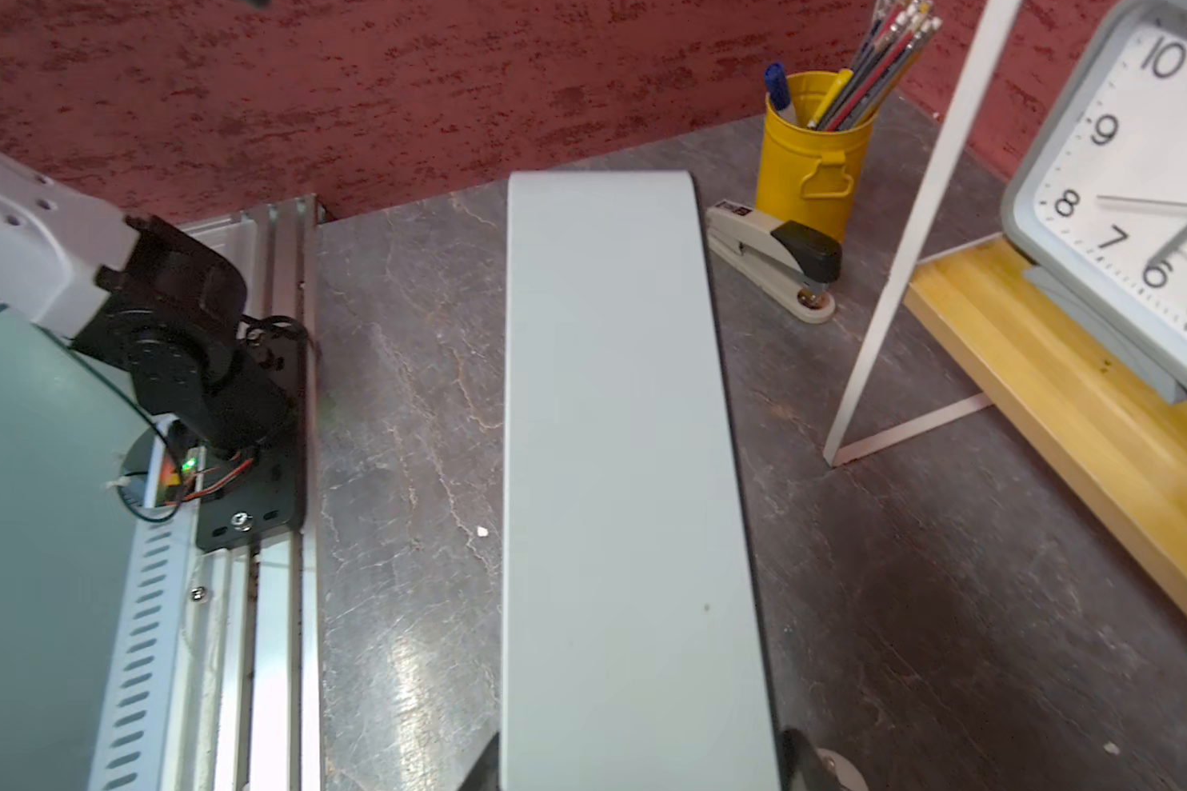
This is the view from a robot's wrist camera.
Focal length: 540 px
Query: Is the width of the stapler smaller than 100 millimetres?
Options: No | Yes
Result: Yes
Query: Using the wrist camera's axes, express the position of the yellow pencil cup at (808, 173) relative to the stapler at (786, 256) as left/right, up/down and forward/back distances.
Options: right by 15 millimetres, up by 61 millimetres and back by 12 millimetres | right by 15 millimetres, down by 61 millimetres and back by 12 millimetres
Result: right by 15 millimetres, up by 61 millimetres and back by 12 millimetres
